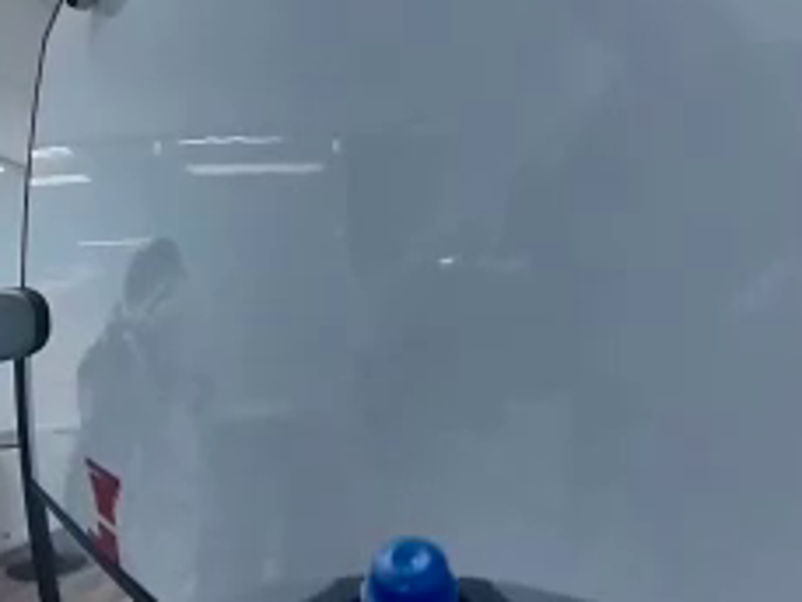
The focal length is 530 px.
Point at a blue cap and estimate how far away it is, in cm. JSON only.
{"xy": [408, 589], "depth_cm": 9.3}
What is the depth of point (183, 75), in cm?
35.3
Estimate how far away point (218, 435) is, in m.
0.303
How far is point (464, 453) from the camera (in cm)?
18.1
